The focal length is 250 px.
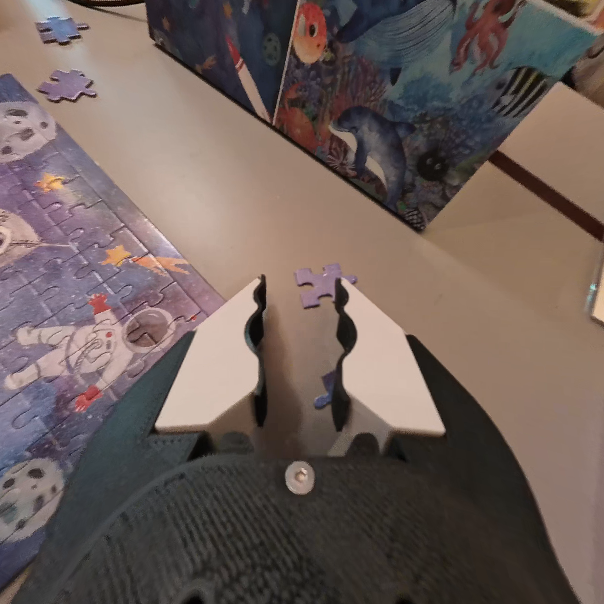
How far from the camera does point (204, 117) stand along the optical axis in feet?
0.693

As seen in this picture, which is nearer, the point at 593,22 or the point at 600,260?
the point at 593,22

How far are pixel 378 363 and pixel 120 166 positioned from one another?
0.734 ft

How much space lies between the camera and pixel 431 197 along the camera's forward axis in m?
0.176

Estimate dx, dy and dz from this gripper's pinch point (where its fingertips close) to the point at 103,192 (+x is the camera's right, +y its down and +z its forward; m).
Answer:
(-0.139, -0.062, 0.025)

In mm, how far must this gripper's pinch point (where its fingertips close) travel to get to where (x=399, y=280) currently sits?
75

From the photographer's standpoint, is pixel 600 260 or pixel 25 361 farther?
pixel 600 260

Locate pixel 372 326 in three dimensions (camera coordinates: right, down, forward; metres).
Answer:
(0.027, 0.009, 0.096)

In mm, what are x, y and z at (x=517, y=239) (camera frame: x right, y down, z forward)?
(175, -51, 205)

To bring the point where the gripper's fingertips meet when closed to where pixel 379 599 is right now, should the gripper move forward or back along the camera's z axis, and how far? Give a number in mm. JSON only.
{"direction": "back", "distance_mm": 116}

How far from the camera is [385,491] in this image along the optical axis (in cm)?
4.8

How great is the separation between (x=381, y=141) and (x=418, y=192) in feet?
0.143

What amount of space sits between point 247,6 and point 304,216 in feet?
0.476

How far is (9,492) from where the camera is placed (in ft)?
0.389

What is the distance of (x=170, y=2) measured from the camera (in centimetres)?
20.0

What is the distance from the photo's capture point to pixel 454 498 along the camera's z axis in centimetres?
4.7

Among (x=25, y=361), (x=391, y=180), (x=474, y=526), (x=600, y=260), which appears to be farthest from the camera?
(x=600, y=260)

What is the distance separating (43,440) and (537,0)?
0.306 meters

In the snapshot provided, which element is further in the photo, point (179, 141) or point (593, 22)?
point (179, 141)

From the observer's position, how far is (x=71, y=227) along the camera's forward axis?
166 mm

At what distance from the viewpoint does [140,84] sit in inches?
8.48

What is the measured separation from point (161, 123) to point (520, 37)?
0.761ft

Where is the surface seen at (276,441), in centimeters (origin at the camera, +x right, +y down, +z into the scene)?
(-1.4, 7.6, 13.8)

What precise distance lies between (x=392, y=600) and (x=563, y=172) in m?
0.347

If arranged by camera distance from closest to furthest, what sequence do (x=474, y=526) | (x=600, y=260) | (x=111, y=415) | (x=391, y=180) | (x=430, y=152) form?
1. (x=474, y=526)
2. (x=111, y=415)
3. (x=430, y=152)
4. (x=391, y=180)
5. (x=600, y=260)

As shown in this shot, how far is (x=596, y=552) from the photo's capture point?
0.449 feet

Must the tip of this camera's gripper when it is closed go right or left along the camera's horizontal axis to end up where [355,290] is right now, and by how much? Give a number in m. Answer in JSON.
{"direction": "right", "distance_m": 0.025}
